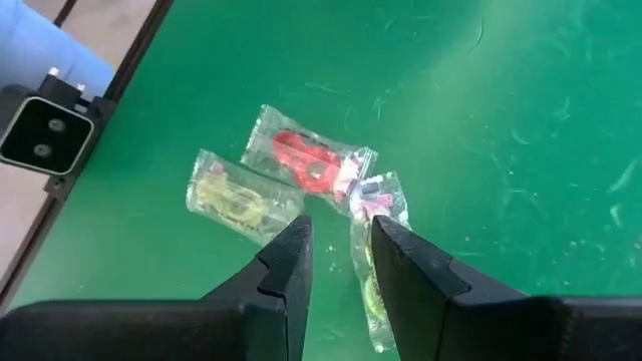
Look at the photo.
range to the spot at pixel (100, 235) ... 8.4 in
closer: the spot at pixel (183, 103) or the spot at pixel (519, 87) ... the spot at pixel (519, 87)
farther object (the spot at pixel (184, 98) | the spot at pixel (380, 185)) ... the spot at pixel (184, 98)
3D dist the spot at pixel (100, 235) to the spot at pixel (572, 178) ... 10.8 in
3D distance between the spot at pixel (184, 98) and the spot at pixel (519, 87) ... 8.1 in
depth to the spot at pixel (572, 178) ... 6.1 in
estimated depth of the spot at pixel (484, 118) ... 6.8 in
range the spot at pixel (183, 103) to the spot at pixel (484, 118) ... 7.4 in
